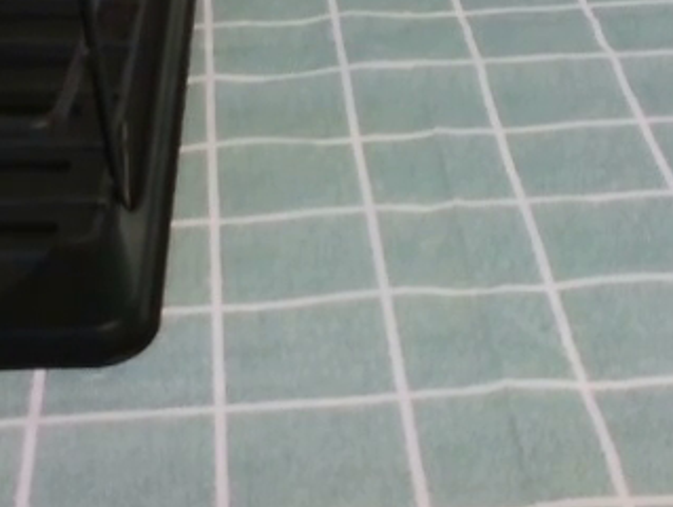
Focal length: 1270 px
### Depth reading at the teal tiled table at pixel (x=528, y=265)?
Approximately 0.396 m.

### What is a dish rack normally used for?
It is used for holding washed dishes while they drain and dry.

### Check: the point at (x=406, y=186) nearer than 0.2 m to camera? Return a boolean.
False

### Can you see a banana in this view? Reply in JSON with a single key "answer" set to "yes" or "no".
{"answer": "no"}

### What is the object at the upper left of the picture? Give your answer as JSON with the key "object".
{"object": "black rack"}

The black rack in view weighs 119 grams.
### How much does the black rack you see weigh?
The black rack weighs 119 grams.

